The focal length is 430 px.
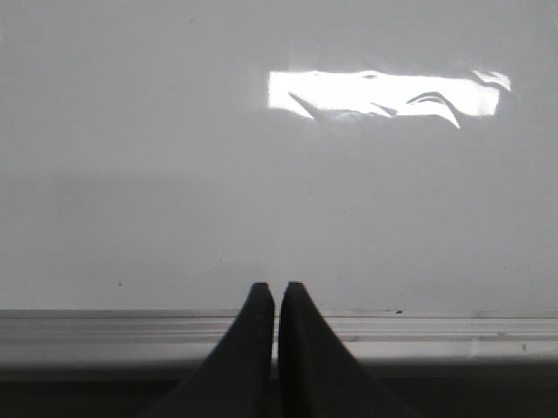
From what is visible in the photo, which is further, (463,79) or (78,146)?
(463,79)

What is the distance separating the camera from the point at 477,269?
7.23 inches

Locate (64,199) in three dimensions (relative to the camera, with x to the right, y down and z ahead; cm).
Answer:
(-8.5, 0.3, 17.0)

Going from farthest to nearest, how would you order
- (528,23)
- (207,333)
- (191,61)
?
(528,23) → (191,61) → (207,333)

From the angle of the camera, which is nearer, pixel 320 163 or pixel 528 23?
pixel 320 163

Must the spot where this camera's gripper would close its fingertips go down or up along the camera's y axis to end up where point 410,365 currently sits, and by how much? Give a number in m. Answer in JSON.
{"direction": "down", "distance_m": 0.035}

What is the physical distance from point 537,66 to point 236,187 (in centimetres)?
15.2

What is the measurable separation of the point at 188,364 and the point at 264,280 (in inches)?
1.63

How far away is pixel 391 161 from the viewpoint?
0.619 feet

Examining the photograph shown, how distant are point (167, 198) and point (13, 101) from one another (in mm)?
74

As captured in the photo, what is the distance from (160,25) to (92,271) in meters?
0.11

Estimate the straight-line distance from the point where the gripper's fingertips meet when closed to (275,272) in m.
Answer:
0.06

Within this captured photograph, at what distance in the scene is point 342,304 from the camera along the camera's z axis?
0.574 feet

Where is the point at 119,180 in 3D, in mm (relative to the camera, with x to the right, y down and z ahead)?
(-64, -4, 174)

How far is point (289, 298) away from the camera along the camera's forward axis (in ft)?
0.33

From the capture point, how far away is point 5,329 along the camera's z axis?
0.520 ft

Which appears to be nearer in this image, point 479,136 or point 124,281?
point 124,281

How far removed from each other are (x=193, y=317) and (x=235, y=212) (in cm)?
4.4

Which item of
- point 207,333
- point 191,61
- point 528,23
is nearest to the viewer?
point 207,333

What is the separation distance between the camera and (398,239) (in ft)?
0.60

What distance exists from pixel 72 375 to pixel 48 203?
0.07 meters

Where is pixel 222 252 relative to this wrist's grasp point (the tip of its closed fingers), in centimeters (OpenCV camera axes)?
(-2.3, -0.8, 5.7)

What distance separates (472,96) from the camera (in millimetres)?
199

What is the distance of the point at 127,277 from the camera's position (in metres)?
0.17

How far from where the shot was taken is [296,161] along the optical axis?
7.24 inches

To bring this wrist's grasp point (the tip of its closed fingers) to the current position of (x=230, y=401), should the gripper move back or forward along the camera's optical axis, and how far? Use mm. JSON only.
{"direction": "back", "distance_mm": 53}

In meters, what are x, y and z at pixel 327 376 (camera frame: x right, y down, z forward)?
(0.008, 0.031, 0.072)
